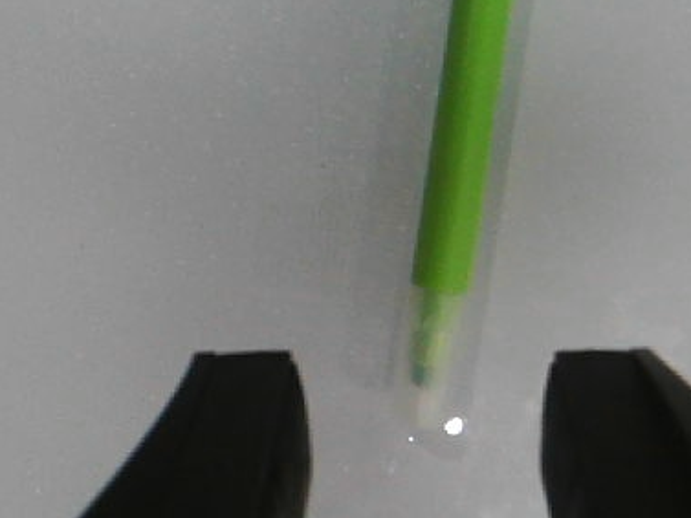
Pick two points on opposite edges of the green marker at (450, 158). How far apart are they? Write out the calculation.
Actual span: about 1.6 cm
Endpoints: (429, 155), (489, 164)
Span in pixels = sqrt((489 - 429)^2 + (164 - 155)^2) = 61 px
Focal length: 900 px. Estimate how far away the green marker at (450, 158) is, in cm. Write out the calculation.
Distance from the camera = focal length * actual span / span in pixels = 900 * 1.6 / 61 = 23.6 cm
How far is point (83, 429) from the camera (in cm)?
25.4
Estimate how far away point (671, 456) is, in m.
0.09
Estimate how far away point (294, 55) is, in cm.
25.3
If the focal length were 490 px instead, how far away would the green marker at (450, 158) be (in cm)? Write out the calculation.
Distance from the camera = focal length * actual span / span in pixels = 490 * 1.6 / 61 = 12.9 cm
